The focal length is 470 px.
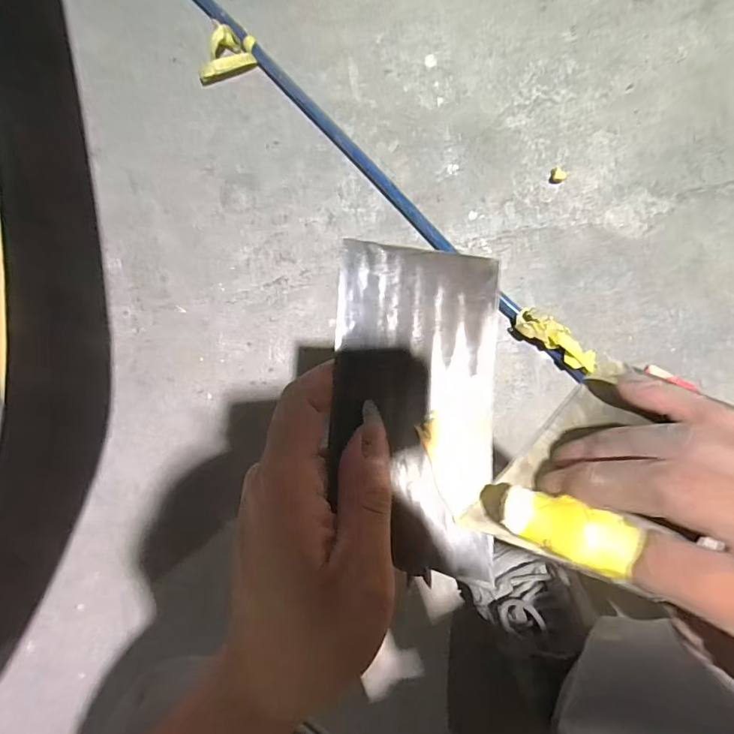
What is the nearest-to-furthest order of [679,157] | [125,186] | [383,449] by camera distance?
[383,449]
[679,157]
[125,186]

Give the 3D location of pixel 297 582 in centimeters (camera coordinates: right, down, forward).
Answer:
(-2.4, 7.5, 16.4)

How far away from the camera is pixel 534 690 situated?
37.6cm

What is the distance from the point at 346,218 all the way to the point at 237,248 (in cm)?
12.1

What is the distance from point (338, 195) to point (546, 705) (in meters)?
0.50

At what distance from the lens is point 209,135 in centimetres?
51.4

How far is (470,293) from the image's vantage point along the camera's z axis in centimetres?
21.8

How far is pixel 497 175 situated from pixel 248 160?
0.27 m

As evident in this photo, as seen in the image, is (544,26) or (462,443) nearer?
(462,443)

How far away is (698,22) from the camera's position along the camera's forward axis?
468mm

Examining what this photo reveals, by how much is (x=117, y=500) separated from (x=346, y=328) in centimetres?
42.9

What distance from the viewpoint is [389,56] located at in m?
0.50

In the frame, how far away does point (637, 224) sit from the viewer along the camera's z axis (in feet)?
1.55

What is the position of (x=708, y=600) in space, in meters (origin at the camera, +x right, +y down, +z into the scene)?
(0.107, 0.073, 0.147)

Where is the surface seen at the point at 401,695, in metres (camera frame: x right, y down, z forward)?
(0.035, 0.335, 0.480)

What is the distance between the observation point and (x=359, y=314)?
205mm

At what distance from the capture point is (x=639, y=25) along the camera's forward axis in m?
0.48

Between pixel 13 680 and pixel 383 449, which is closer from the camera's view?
pixel 383 449

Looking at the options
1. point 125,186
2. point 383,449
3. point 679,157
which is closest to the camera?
point 383,449

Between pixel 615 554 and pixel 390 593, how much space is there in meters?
0.08

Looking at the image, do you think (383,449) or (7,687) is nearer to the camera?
(383,449)

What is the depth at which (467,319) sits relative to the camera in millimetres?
218
